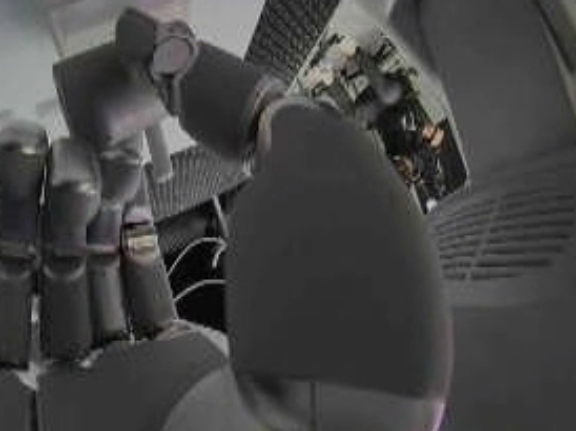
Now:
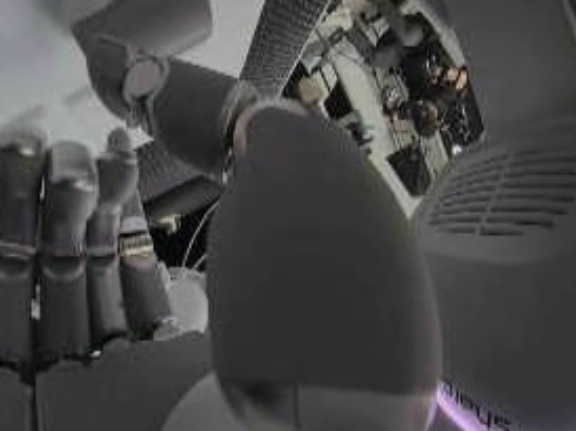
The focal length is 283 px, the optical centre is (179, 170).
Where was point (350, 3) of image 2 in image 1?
[331, 59]
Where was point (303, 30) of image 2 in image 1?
[290, 70]
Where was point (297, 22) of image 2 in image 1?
[284, 60]
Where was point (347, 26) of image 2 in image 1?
[328, 81]
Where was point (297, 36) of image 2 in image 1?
[282, 75]
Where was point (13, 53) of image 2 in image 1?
out of view
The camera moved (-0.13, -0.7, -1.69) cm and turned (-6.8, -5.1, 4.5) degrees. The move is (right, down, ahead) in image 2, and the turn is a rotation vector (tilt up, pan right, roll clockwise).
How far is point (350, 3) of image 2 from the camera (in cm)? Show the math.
Match in image 1: (331, 59)
Lens distortion: too large to triangulate
Depth ≈ 160.8 cm
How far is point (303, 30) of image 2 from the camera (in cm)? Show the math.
Match in image 1: (290, 70)
Lens distortion: too large to triangulate
Depth ≈ 27.4 cm
